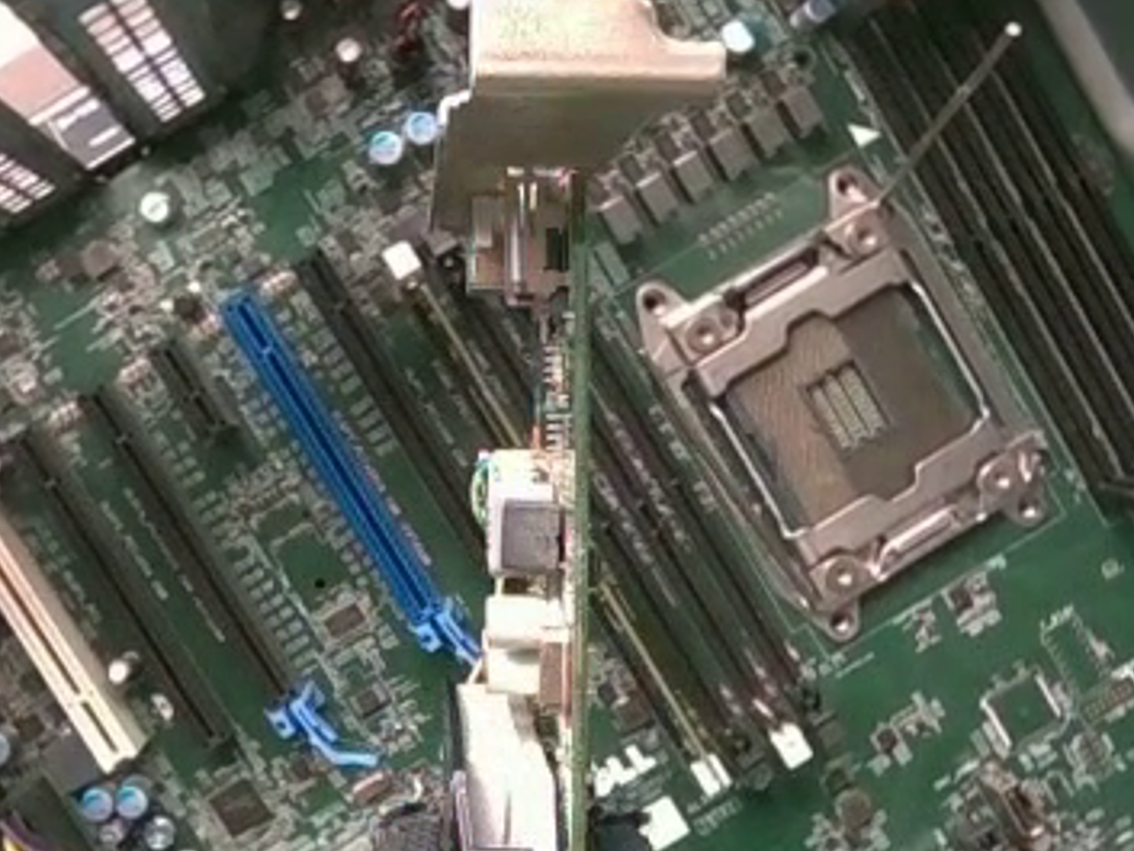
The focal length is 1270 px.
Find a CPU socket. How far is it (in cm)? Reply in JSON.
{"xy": [833, 367], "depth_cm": 31.2}
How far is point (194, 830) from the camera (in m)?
0.317
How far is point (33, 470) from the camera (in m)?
0.305
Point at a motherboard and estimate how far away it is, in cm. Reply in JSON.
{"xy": [952, 614], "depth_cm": 32.1}
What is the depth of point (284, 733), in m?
0.308
